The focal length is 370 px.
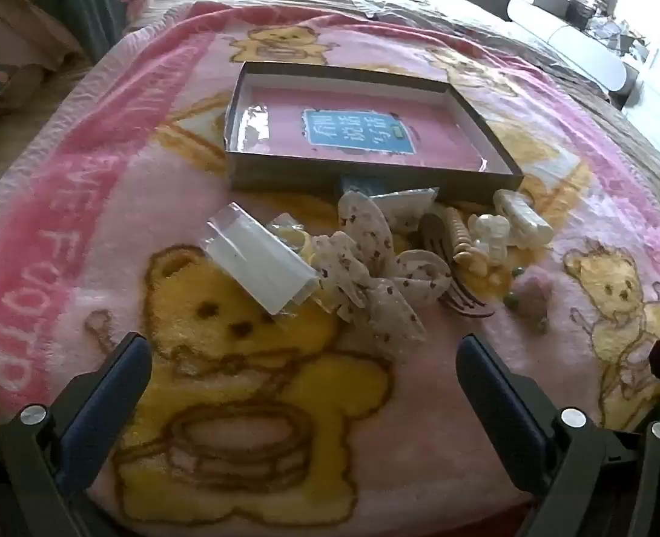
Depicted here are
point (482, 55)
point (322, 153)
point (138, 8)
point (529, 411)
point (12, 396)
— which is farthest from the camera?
point (482, 55)

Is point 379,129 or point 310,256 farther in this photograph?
point 379,129

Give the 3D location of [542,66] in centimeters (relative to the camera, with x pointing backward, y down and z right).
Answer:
(-83.5, -55.8, 62.9)

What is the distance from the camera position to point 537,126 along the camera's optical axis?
53.6 centimetres

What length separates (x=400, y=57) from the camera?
0.619m

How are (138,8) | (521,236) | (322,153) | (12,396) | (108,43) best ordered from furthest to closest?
(138,8) > (108,43) > (322,153) > (521,236) > (12,396)

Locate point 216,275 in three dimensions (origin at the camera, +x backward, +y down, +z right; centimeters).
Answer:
(-25.3, 0.5, -7.9)

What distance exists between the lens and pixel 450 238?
0.301m

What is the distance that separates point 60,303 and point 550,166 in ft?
1.942

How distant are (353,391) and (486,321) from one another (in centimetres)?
11.8

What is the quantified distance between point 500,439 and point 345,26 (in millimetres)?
831

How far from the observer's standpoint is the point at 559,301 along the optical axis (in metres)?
0.292

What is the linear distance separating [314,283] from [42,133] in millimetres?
383

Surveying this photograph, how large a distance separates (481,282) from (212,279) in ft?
0.690

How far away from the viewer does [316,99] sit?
0.450m

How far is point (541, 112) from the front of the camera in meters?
0.586

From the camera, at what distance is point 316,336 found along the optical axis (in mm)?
236

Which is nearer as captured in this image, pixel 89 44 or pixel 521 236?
pixel 521 236

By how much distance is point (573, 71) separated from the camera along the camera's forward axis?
88.4 cm

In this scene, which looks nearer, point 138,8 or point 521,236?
point 521,236

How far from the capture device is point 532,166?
44.4 cm

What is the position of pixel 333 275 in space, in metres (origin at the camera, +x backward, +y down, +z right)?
(-0.212, 0.004, 0.002)

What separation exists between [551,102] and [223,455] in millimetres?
833
